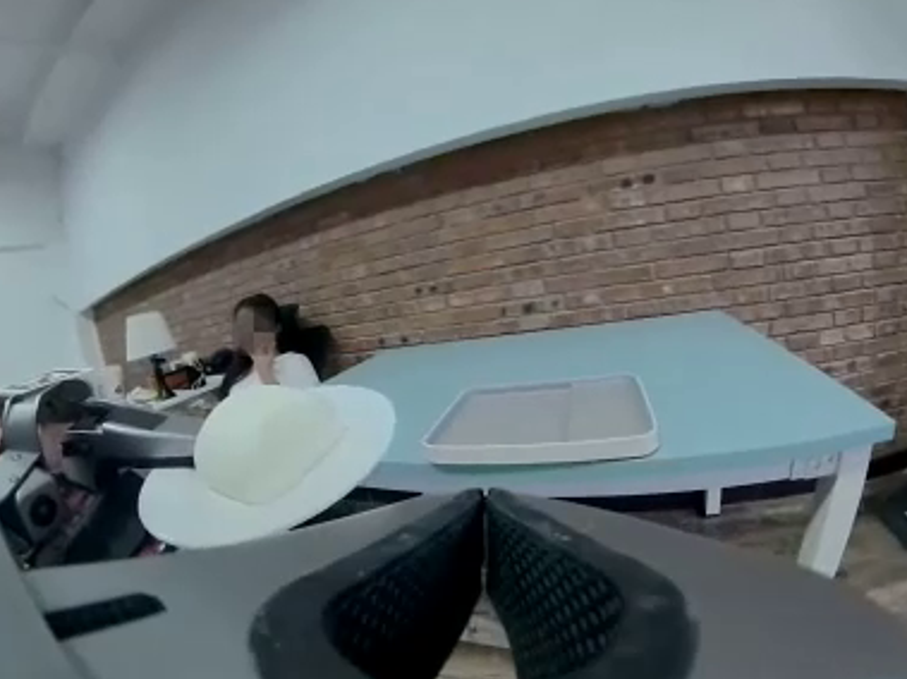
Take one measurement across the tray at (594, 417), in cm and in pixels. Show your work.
Real size ≈ 33.0 cm
Opposite edges: (430, 434), (652, 414)
Size in pixels = √((652 − 430)² + (434 − 414)²) = 223 px
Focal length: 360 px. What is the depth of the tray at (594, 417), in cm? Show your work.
Depth = focal length × real size / size in pixels = 360 × 33.0 / 223 = 53.3 cm
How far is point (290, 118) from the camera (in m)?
1.269
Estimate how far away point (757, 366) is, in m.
0.577
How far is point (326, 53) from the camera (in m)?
1.176
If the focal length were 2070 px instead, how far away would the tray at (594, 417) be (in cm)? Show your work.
Depth = focal length × real size / size in pixels = 2070 × 33.0 / 223 = 306.3 cm
